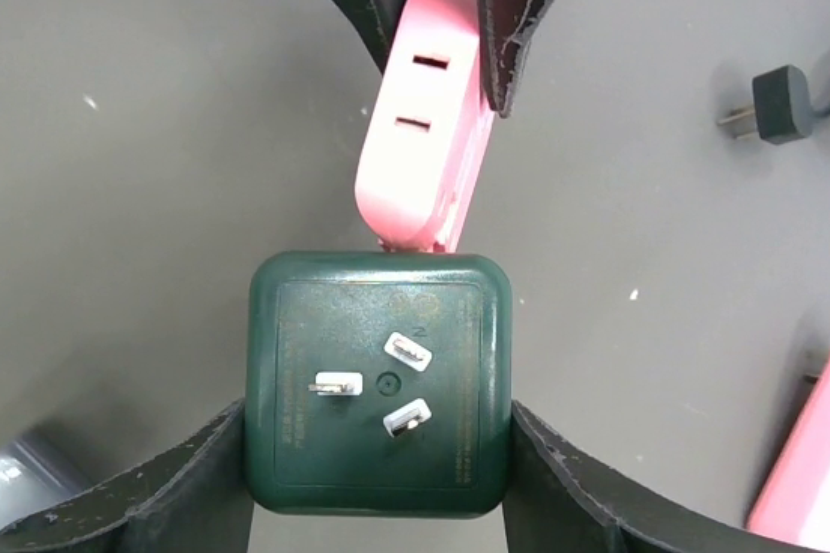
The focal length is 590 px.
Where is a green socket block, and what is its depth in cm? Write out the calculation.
Location: (324, 454)
Edges: (247, 381), (510, 387)
Size in pixels = √((510 − 247)² + (387 − 381)²) = 263 px
Real size ≈ 5.5 cm
Distance = focal length × real size / size in pixels = 590 × 5.5 / 263 = 12.3 cm
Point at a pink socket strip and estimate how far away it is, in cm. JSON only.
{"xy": [430, 126], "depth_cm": 11.2}
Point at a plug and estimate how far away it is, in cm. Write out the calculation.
Location: (781, 116)
Edges: (755, 77), (774, 143)
Size in pixels = √((774 − 755)² + (143 − 77)²) = 69 px
Real size ≈ 3.5 cm
Distance = focal length × real size / size in pixels = 590 × 3.5 / 69 = 29.9 cm
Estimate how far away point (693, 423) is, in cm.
30.1
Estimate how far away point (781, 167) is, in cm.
35.1
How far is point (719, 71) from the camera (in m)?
0.328
